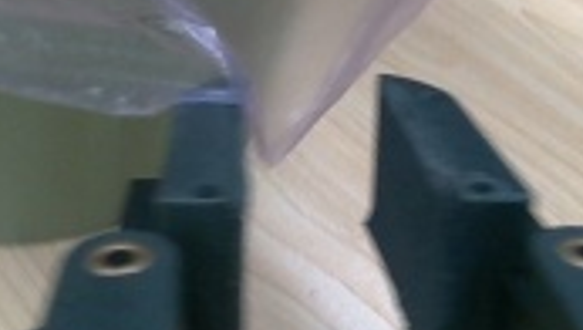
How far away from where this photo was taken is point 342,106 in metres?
0.254

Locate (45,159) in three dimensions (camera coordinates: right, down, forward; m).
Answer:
(-0.057, -0.001, 0.167)

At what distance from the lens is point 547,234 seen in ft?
0.244

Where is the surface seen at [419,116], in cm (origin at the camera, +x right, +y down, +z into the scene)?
(1.6, -0.6, 9.4)

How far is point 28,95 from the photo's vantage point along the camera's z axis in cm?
14.6

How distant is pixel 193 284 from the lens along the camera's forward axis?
0.075m

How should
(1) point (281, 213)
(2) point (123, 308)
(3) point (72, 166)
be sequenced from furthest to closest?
(1) point (281, 213)
(3) point (72, 166)
(2) point (123, 308)

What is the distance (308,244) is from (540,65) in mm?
138

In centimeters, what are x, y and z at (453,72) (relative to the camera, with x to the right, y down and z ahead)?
(6.0, -3.5, 27.9)

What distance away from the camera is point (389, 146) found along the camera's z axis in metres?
0.098

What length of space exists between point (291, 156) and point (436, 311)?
15.2 cm

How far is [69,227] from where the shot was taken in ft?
0.622

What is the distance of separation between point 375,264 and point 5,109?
0.110 meters

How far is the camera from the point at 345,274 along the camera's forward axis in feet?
0.677

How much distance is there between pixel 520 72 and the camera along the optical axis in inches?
11.28

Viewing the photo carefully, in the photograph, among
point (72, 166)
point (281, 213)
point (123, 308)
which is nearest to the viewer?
point (123, 308)

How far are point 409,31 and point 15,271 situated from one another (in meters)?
0.176

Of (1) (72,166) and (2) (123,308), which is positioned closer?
(2) (123,308)

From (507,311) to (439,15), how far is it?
238 millimetres

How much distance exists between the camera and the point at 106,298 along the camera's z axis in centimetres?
6.4

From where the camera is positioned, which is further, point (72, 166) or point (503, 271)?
point (72, 166)
